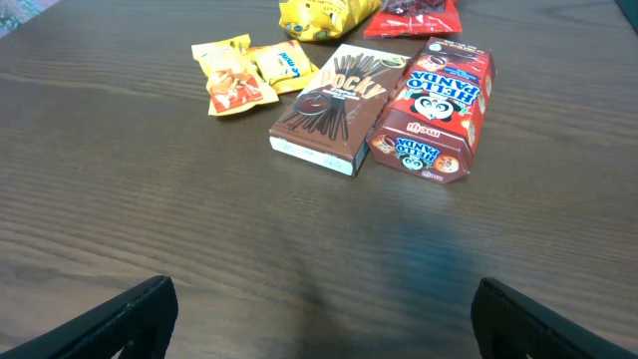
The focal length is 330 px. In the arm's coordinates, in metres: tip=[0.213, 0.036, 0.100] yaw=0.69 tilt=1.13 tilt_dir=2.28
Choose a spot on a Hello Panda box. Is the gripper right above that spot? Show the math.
Hello Panda box: at (424, 136)
Spot straight below the gripper: below the picture
Offset right in the picture ≈ 0.073 m
Offset up in the picture ≈ 0.140 m
Picture right, in the arm's axes = (cos(yaw), sin(yaw)) = (cos(0.69), sin(0.69)) = (0.771, 0.637)
Picture up, in the arm's axes = (-sin(yaw), cos(yaw)) = (-0.637, 0.771)
Move = offset right × picture right + offset up × picture up = 0.073 × (0.771, 0.637) + 0.140 × (-0.637, 0.771) = (-0.033, 0.154) m
Goal = tip + move = (0.213, 0.036) + (-0.033, 0.154) = (0.180, 0.190) m
Length of the move = √((-0.033)² + 0.154²) = 0.157 m
Lined up (within 0.02 m)? 0.157 ≥ 0.02, so no
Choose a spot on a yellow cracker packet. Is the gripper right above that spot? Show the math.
Yellow cracker packet: at (315, 20)
Spot straight below the gripper: below the picture
Offset right in the picture ≈ -0.011 m
Offset up in the picture ≈ 0.326 m
Picture right, in the arm's axes = (cos(yaw), sin(yaw)) = (cos(0.69), sin(0.69)) = (0.771, 0.637)
Picture up, in the arm's axes = (-sin(yaw), cos(yaw)) = (-0.637, 0.771)
Move = offset right × picture right + offset up × picture up = -0.011 × (0.771, 0.637) + 0.326 × (-0.637, 0.771) = (-0.216, 0.244) m
Goal = tip + move = (0.213, 0.036) + (-0.216, 0.244) = (-0.003, 0.280) m
Length of the move = √((-0.216)² + 0.244²) = 0.326 m
Lined up (within 0.02 m)? 0.326 ≥ 0.02, so no
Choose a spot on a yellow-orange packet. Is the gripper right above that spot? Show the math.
Yellow-orange packet: at (289, 70)
Spot straight below the gripper: below the picture
Offset right in the picture ≈ -0.036 m
Offset up in the picture ≈ 0.252 m
Picture right, in the arm's axes = (cos(yaw), sin(yaw)) = (cos(0.69), sin(0.69)) = (0.771, 0.637)
Picture up, in the arm's axes = (-sin(yaw), cos(yaw)) = (-0.637, 0.771)
Move = offset right × picture right + offset up × picture up = -0.036 × (0.771, 0.637) + 0.252 × (-0.637, 0.771) = (-0.188, 0.171) m
Goal = tip + move = (0.213, 0.036) + (-0.188, 0.171) = (0.025, 0.207) m
Length of the move = √((-0.188)² + 0.171²) = 0.254 m
Lined up (within 0.02 m)? 0.254 ≥ 0.02, so no
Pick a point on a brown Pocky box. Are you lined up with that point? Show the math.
Brown Pocky box: at (320, 130)
Spot straight below the gripper: below the picture
Offset right in the picture ≈ -0.004 m
Offset up in the picture ≈ 0.163 m
Picture right, in the arm's axes = (cos(yaw), sin(yaw)) = (cos(0.69), sin(0.69)) = (0.771, 0.637)
Picture up, in the arm's axes = (-sin(yaw), cos(yaw)) = (-0.637, 0.771)
Move = offset right × picture right + offset up × picture up = -0.004 × (0.771, 0.637) + 0.163 × (-0.637, 0.771) = (-0.107, 0.123) m
Goal = tip + move = (0.213, 0.036) + (-0.107, 0.123) = (0.106, 0.159) m
Length of the move = √((-0.107)² + 0.123²) = 0.163 m
Lined up (within 0.02 m)? 0.163 ≥ 0.02, so no
